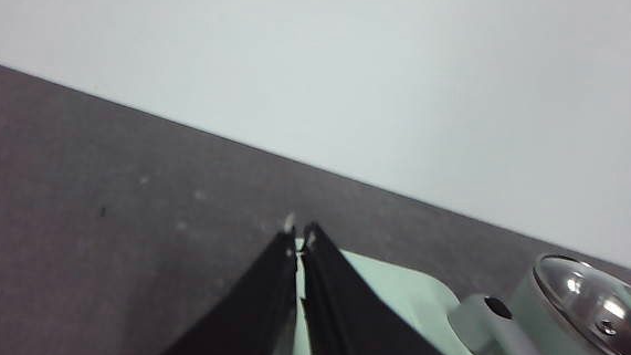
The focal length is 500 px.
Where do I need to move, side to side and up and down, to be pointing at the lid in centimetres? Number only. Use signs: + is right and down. [24.0, 21.2]
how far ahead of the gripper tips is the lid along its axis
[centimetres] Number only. 22.2
